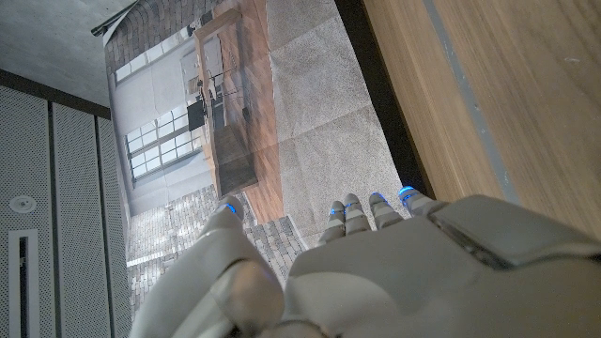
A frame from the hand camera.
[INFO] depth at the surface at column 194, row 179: 58.1 centimeters
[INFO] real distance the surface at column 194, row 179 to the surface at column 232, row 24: 42.9 centimeters
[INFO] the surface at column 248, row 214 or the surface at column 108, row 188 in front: the surface at column 248, row 214
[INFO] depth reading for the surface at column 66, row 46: 93.1 centimeters
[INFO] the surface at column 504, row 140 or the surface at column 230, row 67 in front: the surface at column 504, row 140
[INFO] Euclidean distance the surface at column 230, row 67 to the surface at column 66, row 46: 94.9 centimeters
